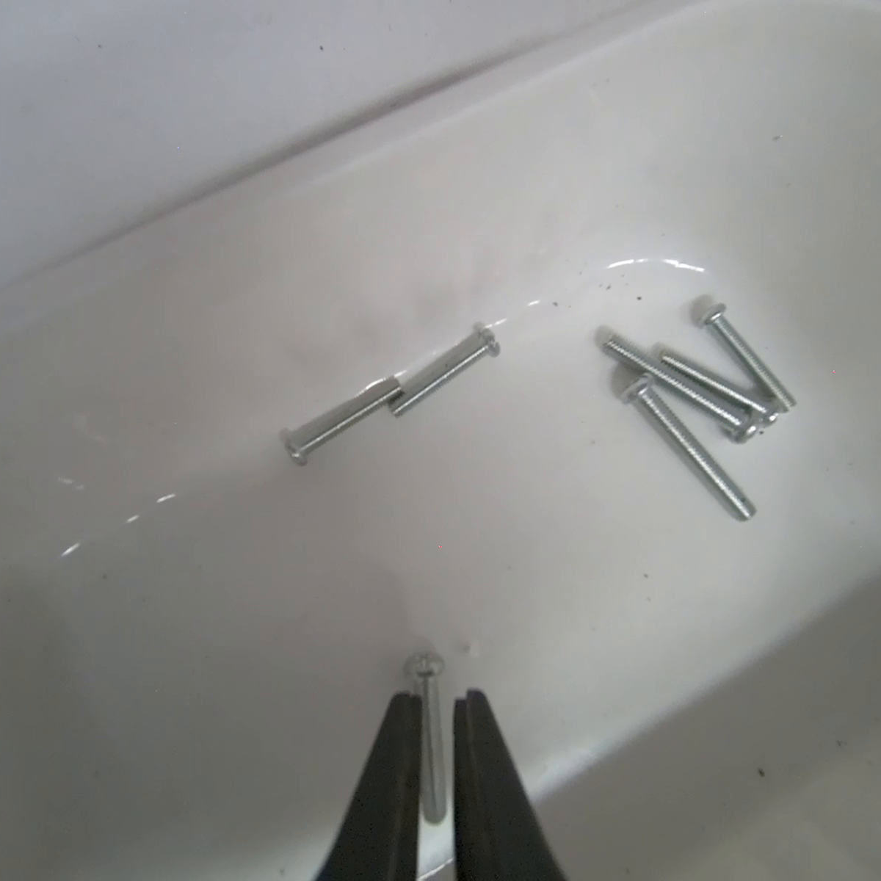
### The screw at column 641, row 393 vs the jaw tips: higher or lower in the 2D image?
higher

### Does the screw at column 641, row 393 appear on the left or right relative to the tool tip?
right

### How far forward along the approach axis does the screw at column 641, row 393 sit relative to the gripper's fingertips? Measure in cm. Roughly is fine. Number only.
6

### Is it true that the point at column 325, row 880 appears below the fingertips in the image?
yes

